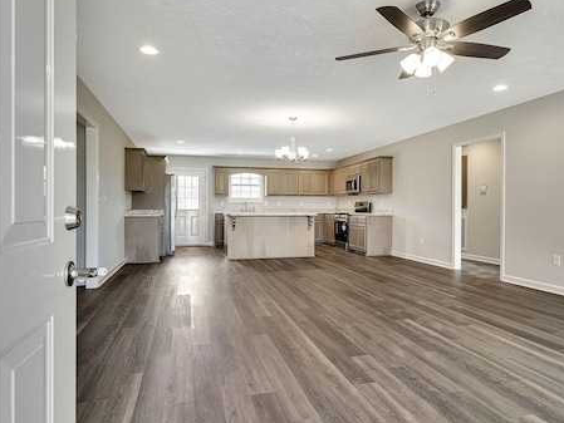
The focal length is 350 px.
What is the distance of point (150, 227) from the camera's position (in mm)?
6426

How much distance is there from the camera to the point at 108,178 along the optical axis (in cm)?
514

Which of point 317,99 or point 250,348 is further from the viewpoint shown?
point 317,99

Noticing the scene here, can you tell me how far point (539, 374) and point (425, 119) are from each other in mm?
4182

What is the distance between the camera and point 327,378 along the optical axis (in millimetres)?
2040

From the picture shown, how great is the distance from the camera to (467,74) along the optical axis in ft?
11.5

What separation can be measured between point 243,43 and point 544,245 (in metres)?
4.17

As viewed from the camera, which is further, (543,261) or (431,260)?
(431,260)

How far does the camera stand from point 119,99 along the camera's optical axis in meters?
4.47

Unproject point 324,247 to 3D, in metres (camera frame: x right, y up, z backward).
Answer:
(1.09, -0.92, -8.75)

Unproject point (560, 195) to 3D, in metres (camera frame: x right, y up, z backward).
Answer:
(3.28, 0.19, -3.98)

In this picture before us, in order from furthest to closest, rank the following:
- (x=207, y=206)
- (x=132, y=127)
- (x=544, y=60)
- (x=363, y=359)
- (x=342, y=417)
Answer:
(x=207, y=206)
(x=132, y=127)
(x=544, y=60)
(x=363, y=359)
(x=342, y=417)

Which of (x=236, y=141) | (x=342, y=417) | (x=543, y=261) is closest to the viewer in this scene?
(x=342, y=417)

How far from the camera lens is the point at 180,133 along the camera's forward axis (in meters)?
6.44

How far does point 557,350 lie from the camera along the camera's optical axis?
2.40 meters

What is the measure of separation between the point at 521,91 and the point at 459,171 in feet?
5.98

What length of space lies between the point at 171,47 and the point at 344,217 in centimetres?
622

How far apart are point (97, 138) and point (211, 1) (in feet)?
9.50

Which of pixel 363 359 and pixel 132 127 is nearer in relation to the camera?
pixel 363 359

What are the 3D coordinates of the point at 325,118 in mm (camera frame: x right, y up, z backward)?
(679, 1415, -5307)

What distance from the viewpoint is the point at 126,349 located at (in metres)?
2.48

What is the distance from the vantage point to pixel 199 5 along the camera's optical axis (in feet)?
7.78

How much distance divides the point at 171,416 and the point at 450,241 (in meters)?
5.27
